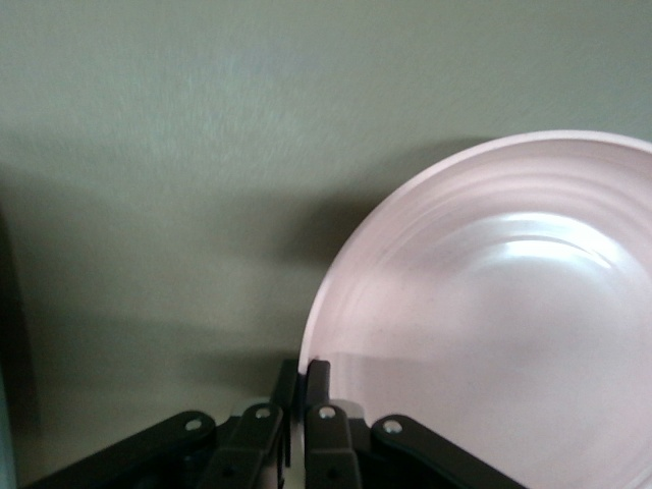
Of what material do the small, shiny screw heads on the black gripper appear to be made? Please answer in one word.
Metal
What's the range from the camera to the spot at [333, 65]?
Maybe 158 mm.
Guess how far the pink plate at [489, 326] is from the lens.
Roughly 173 mm from the viewpoint.
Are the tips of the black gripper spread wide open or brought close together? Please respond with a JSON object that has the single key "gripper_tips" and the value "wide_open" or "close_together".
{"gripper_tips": "close_together"}
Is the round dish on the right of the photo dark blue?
No, the round dish is pale pink.
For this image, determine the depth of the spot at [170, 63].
The depth is 157 mm.
